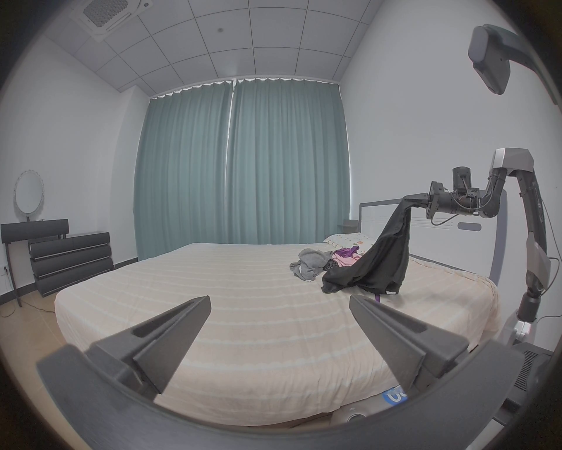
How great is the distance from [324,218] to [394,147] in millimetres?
1204

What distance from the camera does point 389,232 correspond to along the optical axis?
0.397 meters

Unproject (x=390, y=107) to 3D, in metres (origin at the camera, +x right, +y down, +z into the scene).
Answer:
(1.000, -1.075, 0.972)

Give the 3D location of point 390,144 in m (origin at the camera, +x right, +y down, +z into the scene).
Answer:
(0.999, -0.731, 1.089)

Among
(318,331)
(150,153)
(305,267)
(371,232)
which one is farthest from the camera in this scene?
(150,153)

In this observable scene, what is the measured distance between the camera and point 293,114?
1869 millimetres

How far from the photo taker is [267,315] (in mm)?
434

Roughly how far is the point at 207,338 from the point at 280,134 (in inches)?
86.43

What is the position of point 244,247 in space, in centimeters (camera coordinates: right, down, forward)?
(-36.3, 22.4, 150.4)

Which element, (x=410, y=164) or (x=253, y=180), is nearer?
(x=410, y=164)

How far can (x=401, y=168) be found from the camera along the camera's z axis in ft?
3.285

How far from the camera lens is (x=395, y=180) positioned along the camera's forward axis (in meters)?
1.102

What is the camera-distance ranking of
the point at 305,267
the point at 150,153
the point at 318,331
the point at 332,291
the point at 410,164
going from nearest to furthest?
the point at 318,331 → the point at 332,291 → the point at 305,267 → the point at 410,164 → the point at 150,153

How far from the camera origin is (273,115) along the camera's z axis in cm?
185.9

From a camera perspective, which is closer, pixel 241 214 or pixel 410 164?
pixel 410 164

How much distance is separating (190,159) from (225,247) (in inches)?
56.32

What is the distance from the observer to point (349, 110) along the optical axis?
173.0 centimetres

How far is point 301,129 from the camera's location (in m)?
1.889

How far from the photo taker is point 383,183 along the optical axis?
4.146 ft

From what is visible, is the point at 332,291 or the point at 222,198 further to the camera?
the point at 222,198

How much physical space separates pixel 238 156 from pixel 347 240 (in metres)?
1.671

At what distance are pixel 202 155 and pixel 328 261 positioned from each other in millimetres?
2068

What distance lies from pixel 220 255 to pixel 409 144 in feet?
5.683
